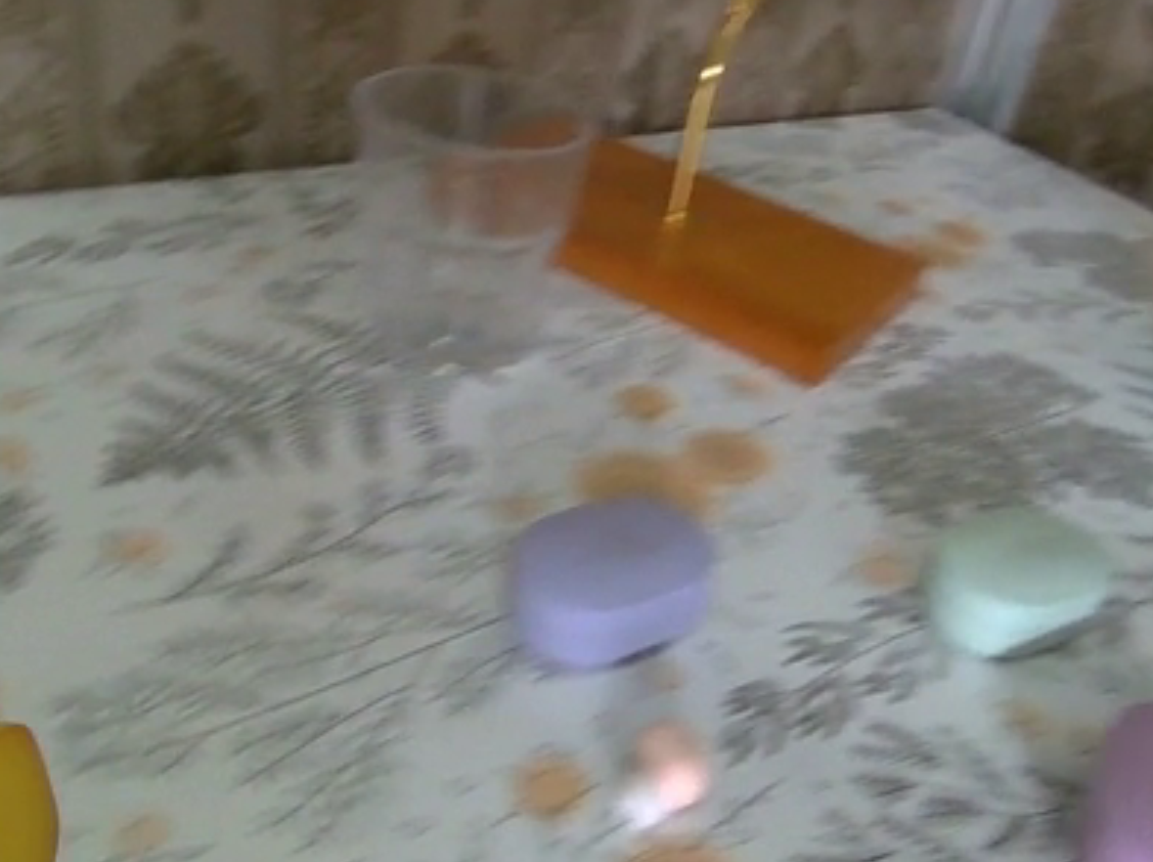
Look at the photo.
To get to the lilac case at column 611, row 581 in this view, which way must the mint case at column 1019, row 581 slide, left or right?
Left
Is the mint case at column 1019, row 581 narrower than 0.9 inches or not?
No
